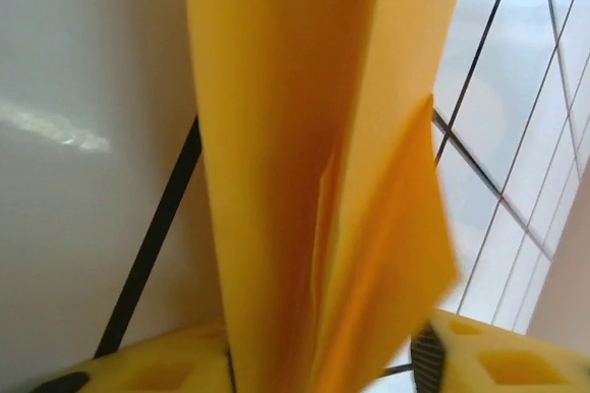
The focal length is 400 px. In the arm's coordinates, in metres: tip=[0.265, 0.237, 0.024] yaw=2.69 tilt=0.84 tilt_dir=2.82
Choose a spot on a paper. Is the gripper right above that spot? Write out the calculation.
Paper: at (315, 189)
Going straight down, the gripper lands at: (281, 299)
Error right in the image ≈ -0.001 m
Error up in the image ≈ 0.035 m
Image right, in the arm's axes = (cos(yaw), sin(yaw)) = (cos(2.69), sin(2.69)) = (-0.900, 0.436)
Image up, in the arm's axes = (-sin(yaw), cos(yaw)) = (-0.436, -0.900)
Move = error right × image right + error up × image up = -0.001 × (-0.900, 0.436) + 0.035 × (-0.436, -0.900) = (-0.014, -0.032) m
Target = tip + move = (0.265, 0.237) + (-0.014, -0.032) = (0.251, 0.205) m
Length of the move = √((-0.014)² + (-0.032)²) = 0.035 m
Lined up (within 0.02 m)? 0.035 ≥ 0.02, so no
